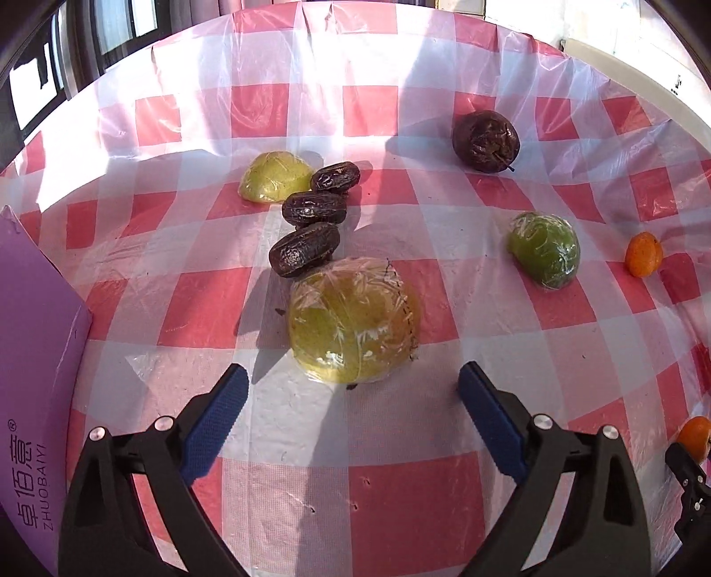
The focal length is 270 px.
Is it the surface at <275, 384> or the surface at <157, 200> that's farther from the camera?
The surface at <157, 200>

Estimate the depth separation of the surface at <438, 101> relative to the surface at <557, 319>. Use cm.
Approx. 8.0 centimetres

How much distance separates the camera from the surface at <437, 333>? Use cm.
Approx. 13.3 centimetres

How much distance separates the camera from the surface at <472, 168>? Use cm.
Approx. 22.7 centimetres

